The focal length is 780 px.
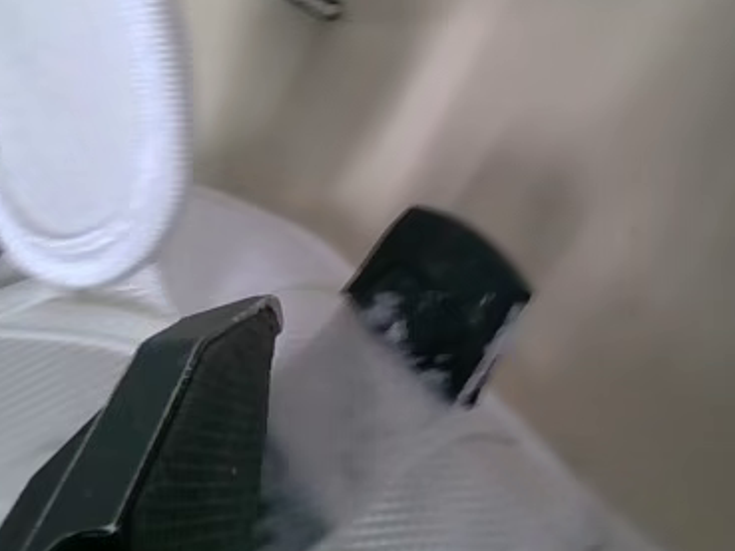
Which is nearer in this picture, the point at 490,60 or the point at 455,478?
the point at 455,478

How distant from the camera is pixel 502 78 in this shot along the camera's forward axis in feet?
0.448

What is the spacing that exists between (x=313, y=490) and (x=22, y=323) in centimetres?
6.8

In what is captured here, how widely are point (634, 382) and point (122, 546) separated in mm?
75

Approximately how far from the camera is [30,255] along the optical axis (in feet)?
0.363

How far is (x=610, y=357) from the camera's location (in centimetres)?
11.4

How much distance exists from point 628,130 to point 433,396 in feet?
0.175

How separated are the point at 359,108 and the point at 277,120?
20 millimetres

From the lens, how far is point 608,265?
0.118 meters

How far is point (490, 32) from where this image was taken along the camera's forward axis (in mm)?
140

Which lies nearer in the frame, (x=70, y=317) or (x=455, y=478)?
(x=455, y=478)

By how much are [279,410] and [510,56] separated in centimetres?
7.4

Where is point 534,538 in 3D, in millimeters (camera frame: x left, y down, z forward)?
(-22, 35, 103)

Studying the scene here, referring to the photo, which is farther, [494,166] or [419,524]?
[494,166]

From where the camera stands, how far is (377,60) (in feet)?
0.499

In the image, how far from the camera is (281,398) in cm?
11.2

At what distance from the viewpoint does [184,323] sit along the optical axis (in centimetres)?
9.5

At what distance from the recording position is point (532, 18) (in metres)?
0.135

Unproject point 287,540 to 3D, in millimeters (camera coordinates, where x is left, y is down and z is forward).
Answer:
(10, 34, 101)

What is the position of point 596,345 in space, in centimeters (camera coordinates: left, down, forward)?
(-3.5, 1.1, 11.5)
